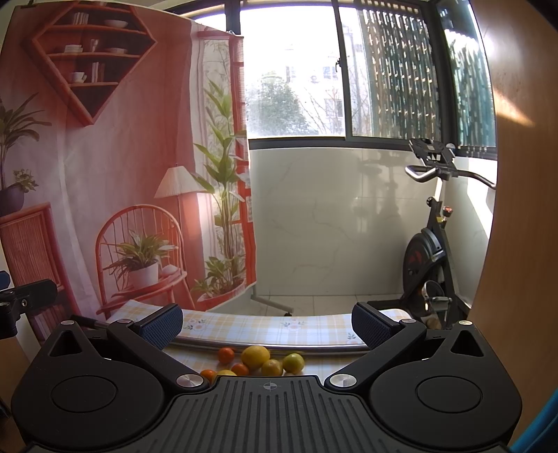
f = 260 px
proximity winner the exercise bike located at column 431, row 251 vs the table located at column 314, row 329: The table.
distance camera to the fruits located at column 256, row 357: 0.522 m.
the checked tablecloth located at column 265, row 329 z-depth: 0.684 m.
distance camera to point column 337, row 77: 1.392 m.
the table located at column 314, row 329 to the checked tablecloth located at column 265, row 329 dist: 0.132 m.
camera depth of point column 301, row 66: 1.395 m.
